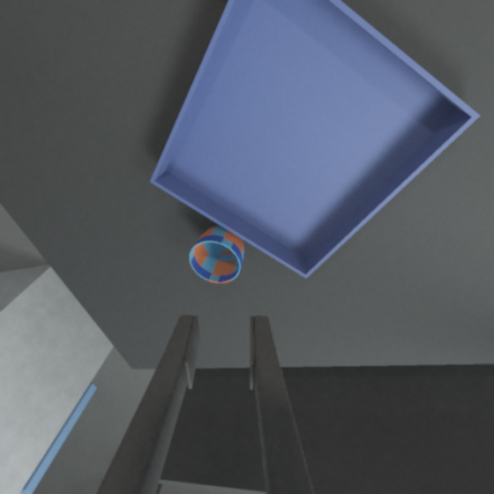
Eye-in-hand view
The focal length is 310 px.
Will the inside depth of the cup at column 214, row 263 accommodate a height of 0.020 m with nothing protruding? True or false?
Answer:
true
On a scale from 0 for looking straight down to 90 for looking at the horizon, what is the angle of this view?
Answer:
37 degrees
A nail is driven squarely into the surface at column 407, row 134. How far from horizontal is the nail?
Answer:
90 degrees
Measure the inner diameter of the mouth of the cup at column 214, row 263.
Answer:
0.055 m
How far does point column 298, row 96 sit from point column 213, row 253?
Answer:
0.196 m
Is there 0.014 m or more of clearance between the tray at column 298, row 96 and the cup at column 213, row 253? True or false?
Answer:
false
